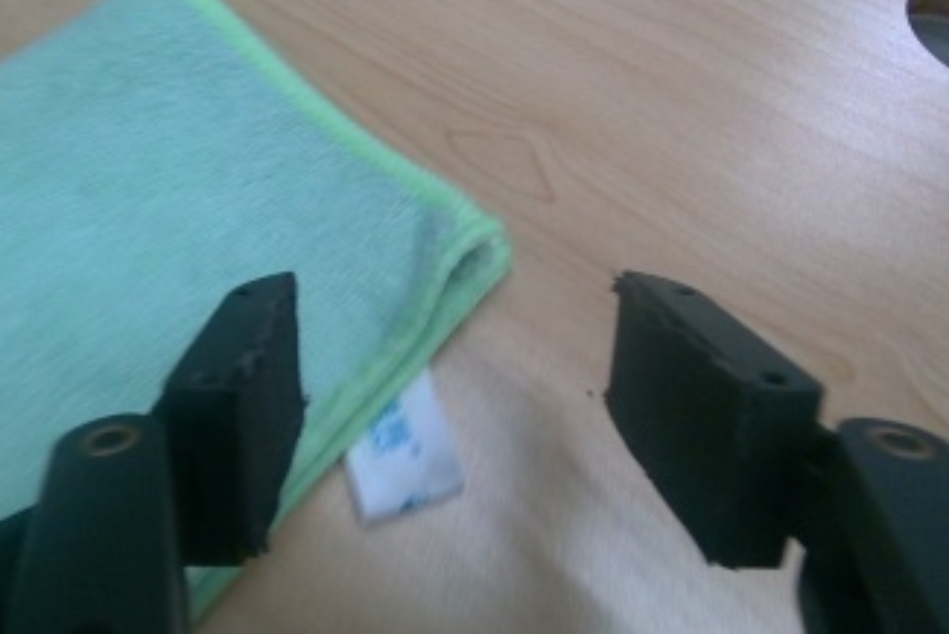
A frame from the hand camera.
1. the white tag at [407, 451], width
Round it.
2 centimetres
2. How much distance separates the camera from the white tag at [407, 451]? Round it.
That's 12 centimetres.
